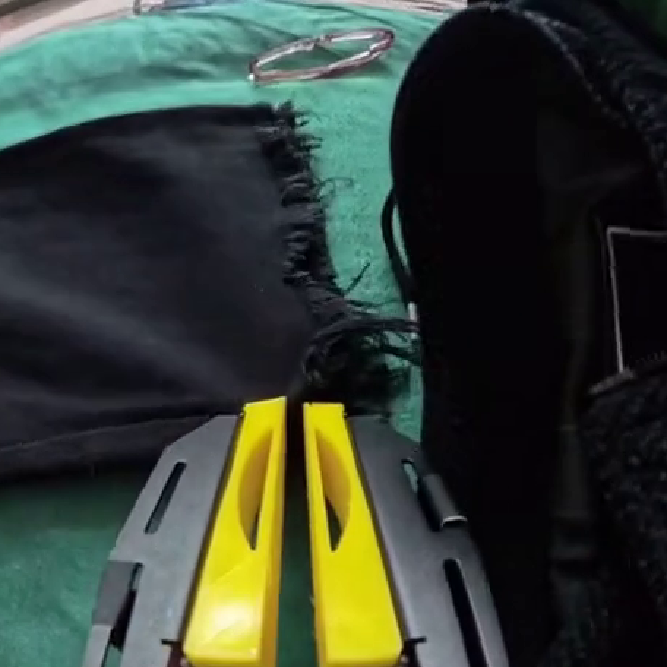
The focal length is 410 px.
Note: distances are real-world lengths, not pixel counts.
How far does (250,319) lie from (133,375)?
0.074 m

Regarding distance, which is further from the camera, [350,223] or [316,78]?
[316,78]

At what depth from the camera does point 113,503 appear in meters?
0.178

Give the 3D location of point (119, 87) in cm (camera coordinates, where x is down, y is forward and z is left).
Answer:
(-27.4, 37.3, 21.9)

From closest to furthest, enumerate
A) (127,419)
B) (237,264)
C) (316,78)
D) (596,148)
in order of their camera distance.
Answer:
(596,148)
(127,419)
(237,264)
(316,78)

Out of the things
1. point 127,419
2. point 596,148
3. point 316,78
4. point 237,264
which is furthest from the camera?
point 316,78

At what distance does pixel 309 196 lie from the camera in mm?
293

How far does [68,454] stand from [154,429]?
1.98 inches

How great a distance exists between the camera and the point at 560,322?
0.113 m

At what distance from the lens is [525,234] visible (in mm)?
124

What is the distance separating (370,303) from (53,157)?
28.5cm

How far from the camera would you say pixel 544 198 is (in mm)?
118

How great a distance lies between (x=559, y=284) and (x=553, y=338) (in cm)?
1.6

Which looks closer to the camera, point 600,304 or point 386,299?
point 600,304

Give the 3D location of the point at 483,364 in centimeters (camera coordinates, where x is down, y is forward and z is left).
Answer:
(0.9, 13.3, -5.0)

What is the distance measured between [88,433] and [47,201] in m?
0.200

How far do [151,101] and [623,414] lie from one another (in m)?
0.446

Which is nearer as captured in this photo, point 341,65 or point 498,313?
point 498,313

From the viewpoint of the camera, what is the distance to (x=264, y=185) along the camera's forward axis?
29.8 centimetres

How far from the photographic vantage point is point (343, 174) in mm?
319

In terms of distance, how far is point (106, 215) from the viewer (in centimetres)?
26.8

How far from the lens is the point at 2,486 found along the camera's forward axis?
172 mm

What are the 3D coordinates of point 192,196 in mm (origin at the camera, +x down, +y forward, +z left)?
(-100, 281, 98)
